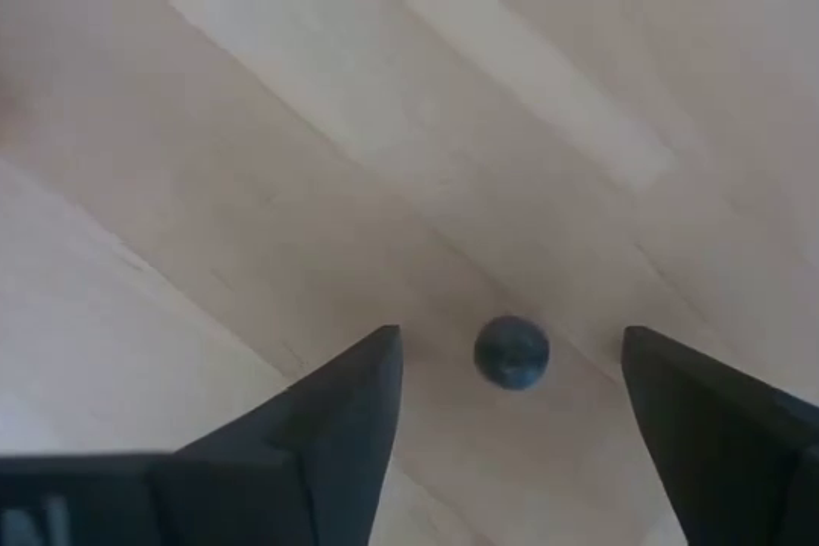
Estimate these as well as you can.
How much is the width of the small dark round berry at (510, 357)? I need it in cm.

Roughly 1.6 cm.

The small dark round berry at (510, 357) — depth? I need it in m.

The depth is 0.108 m.

